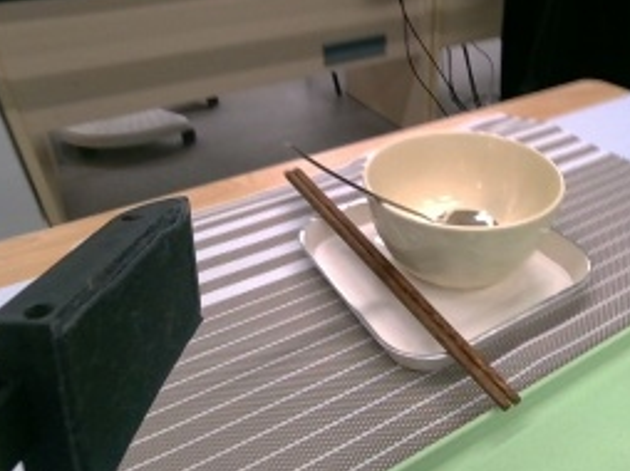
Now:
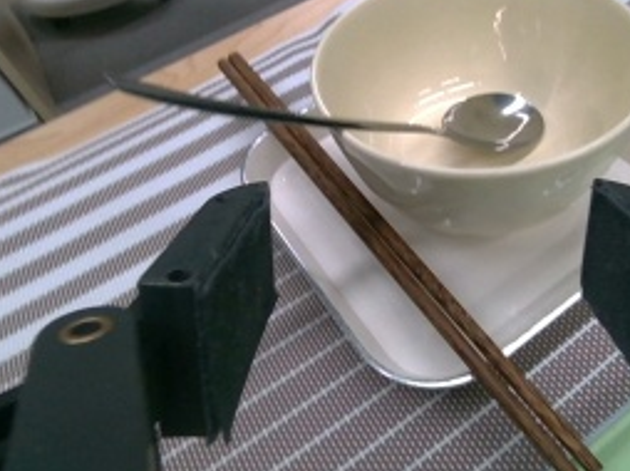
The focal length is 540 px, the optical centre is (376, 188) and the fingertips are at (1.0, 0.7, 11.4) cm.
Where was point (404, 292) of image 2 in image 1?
[407, 310]
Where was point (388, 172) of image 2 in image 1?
[407, 226]
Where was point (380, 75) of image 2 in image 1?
[403, 187]
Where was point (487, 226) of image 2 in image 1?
[462, 279]
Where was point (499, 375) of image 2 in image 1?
[465, 350]
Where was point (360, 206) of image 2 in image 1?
[380, 260]
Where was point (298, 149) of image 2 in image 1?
[341, 227]
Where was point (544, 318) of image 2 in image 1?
[496, 328]
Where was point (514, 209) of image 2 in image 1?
[480, 265]
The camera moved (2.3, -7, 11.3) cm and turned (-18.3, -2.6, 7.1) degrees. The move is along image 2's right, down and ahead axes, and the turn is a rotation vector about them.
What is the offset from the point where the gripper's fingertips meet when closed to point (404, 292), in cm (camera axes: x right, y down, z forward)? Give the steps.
Match in image 1: (407, 310)
Lens distortion: small
Without the rotation = (407, 310) rotated by (18.3, 2.6, -7.1) degrees = (435, 130)
Parallax in y = 130 − 292 = -162 px
Pixels from centre = 130 − 188 = -58 px
Depth = (focal length × move down − pixels from centre × move ahead) / parallax = (540 × (-7) − (-58) × 11.3) / (-162) = (-3780 − (-655.4)) / (-162) = -3124.6 / (-162) = 19.3 cm
Right of the camera = (x − centre x) × depth / focal length = (404 − 376) × 19.3 / 540 = 1.0 cm
Down from the camera = (y − centre y) × depth / focal length = (292 − 188) × 19.3 / 540 = 3.7 cm
Offset = (right, down, depth) − fingertips = (1.0, 3.7, 19.3) − (1.0, 0.7, 11.4) = (0.0, 3.0, 7.9) cm
If I closed now, would that point be between the fingertips? no
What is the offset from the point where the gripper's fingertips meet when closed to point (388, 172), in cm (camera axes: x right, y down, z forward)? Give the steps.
Match in image 1: (407, 226)
Lens distortion: small
Without the rotation = (407, 226) rotated by (18.3, 2.6, -7.1) degrees = (427, 45)
Parallax in y = 45 − 172 = -127 px
Pixels from centre = 45 − 188 = -143 px
Depth = (focal length × move down − pixels from centre × move ahead) / parallax = (540 × (-7) − (-143) × 11.3) / (-127) = (-3780 − (-1615.9)) / (-127) = -2164.1 / (-127) = 17.0 cm
Right of the camera = (x − centre x) × depth / focal length = (388 − 376) × 17.0 / 540 = 0.4 cm
Down from the camera = (y − centre y) × depth / focal length = (172 − 188) × 17.0 / 540 = -0.5 cm
Offset = (right, down, depth) − fingertips = (0.4, -0.5, 17.0) − (1.0, 0.7, 11.4) = (-0.6, -1.2, 5.6) cm
If I closed now, would that point be between the fingertips? no
